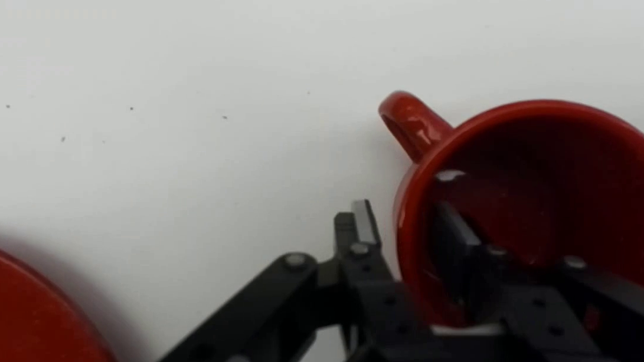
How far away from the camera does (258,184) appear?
9.14 inches

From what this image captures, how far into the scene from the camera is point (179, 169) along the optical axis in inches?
9.27

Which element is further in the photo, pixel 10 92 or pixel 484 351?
pixel 10 92

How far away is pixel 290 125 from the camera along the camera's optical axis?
0.231m

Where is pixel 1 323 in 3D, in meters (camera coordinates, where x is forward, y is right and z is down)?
(0.233, -0.174, 0.078)

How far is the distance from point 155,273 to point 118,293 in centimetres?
2.4

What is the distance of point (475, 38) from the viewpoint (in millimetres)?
223

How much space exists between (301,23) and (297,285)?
0.532 ft

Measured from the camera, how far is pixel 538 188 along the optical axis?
0.204 m

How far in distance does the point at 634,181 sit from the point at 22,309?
0.281m

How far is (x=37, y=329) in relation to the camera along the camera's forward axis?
0.222m

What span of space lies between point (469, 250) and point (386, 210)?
0.306 ft

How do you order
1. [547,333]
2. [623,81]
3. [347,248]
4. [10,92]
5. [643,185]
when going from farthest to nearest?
[10,92], [623,81], [643,185], [347,248], [547,333]

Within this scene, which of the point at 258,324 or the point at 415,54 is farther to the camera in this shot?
the point at 415,54

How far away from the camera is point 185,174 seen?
235 millimetres

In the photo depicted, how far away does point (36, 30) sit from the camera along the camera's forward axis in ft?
0.792

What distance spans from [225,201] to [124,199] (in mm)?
57

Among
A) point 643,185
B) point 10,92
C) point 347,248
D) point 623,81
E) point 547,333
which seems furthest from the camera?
point 10,92

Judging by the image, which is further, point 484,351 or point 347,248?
point 347,248

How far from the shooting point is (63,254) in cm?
24.1

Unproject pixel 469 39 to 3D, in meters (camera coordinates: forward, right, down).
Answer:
(0.224, 0.076, -0.073)

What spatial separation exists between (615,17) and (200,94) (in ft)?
0.708

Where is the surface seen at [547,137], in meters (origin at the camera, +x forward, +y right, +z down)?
(0.174, 0.090, -0.018)
